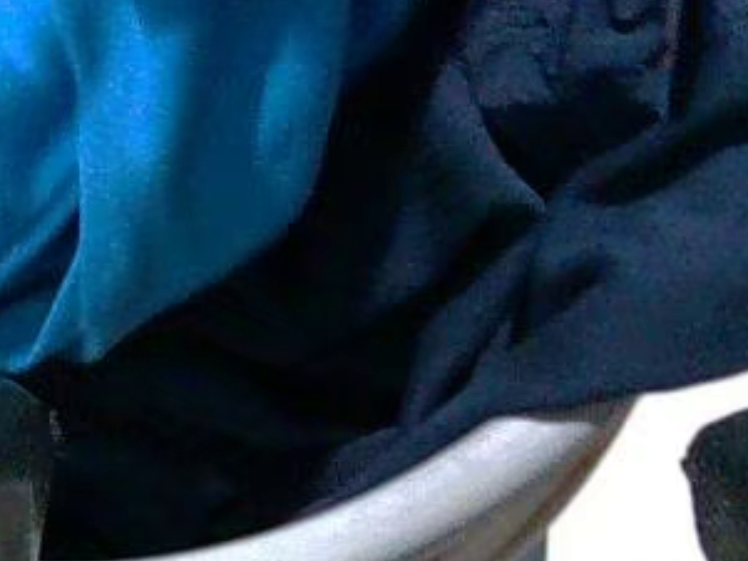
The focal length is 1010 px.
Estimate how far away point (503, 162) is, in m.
0.211
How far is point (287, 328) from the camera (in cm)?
22.6
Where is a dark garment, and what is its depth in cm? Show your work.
Location: (582, 179)
Edge pixels: (374, 70), (702, 378)
Size in the image = sqrt((702 - 374)**2 + (378 - 70)**2) = 450 px
Physical size ~ 9.1 cm
Distance = focal length * physical size / size in the image = 1010 * 9.1 / 450 = 20.4 cm
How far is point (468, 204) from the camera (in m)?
0.213
